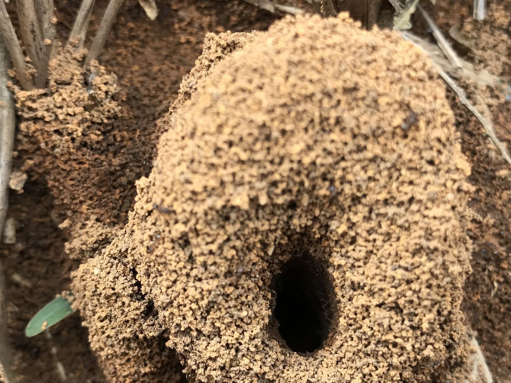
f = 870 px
Please tell me the depth of the ant nest entrance hole at (302,303) as seen from the camera. Give it in inches.
9 inches
Exceeds 1.5 inches in width: the ant nest entrance hole at (302,303)?
no
How far off is the loose soil pile at (295,229) from the ant nest entrance hole at (302,303)? Give it in inches.
2 inches
